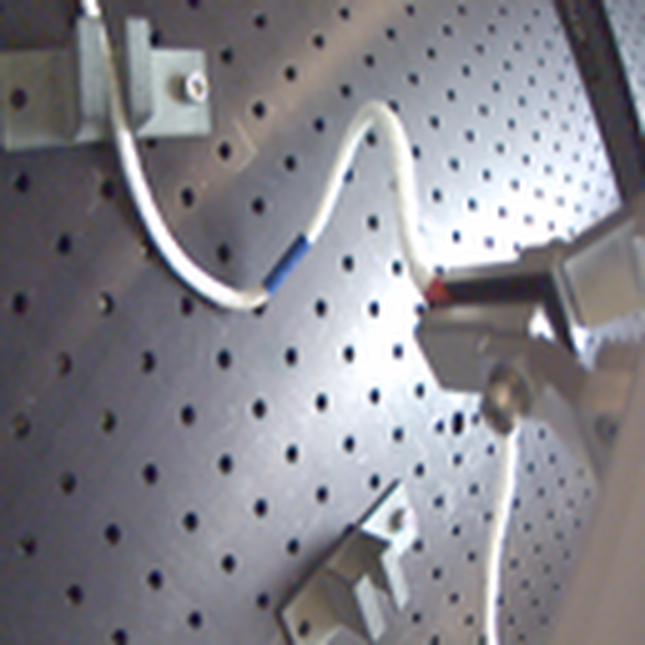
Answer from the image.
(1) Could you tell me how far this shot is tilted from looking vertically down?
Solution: 36 deg
